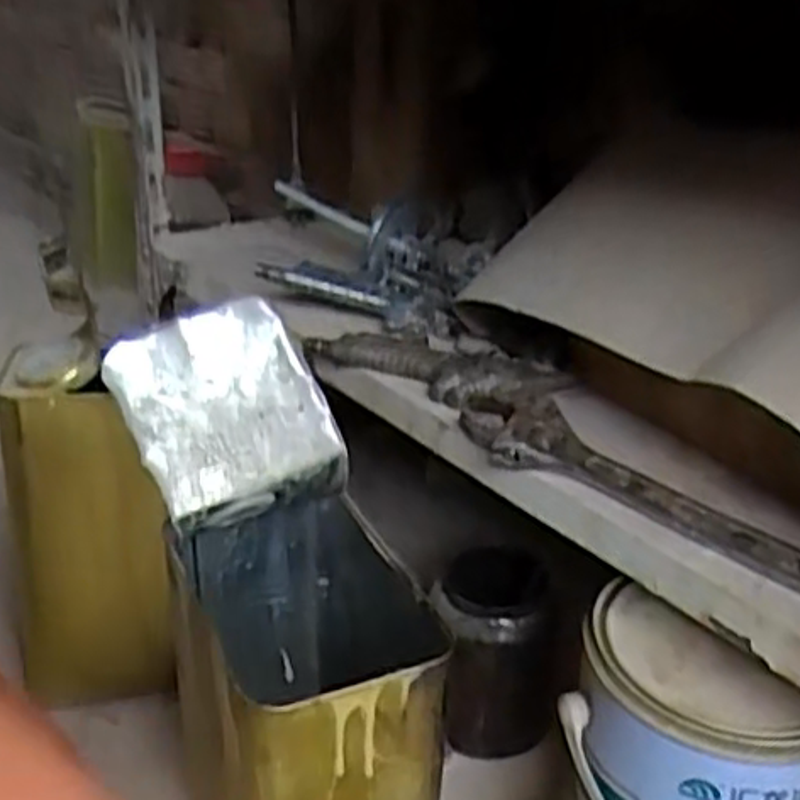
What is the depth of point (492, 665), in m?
0.714
